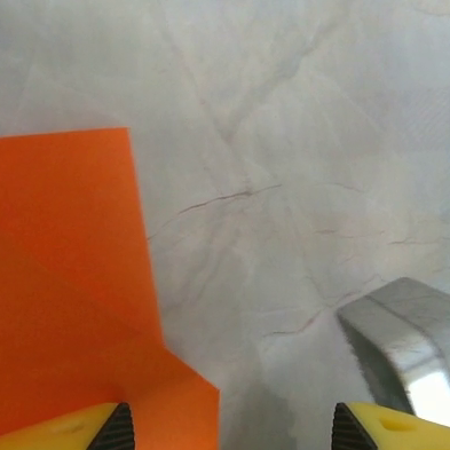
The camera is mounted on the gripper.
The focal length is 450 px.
In the eye-in-hand camera, how far vertically is the orange sheet at x=14, y=314 from the gripper's approach line? Up by 0.027 m
Need the left-right offset of the orange sheet at x=14, y=314 wrt the fingertips. Left by 0.040 m
Find the distance between the orange sheet at x=14, y=314 and the camera. About 0.082 m
